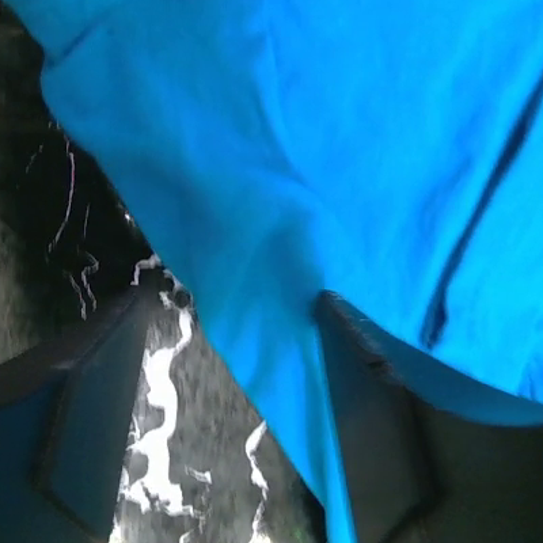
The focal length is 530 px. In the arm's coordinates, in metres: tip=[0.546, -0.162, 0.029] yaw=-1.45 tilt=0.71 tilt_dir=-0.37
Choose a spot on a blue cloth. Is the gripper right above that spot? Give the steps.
Blue cloth: at (402, 110)
Spot straight below the gripper: (232, 305)
Gap right in the picture ≈ 0.054 m
Gap up in the picture ≈ 0.054 m
Picture right, in the arm's axes = (cos(yaw), sin(yaw)) = (cos(-1.45), sin(-1.45)) = (0.121, -0.993)
Picture up, in the arm's axes = (-sin(yaw), cos(yaw)) = (0.993, 0.121)
Move = gap right × picture right + gap up × picture up = 0.054 × (0.121, -0.993) + 0.054 × (0.993, 0.121) = (0.060, -0.047) m
Goal = tip + move = (0.546, -0.162) + (0.060, -0.047) = (0.606, -0.209) m
Distance to move = √(0.060² + (-0.047)²) = 0.076 m
Lined up (within 0.02 m)? 0.076 ≥ 0.02, so no
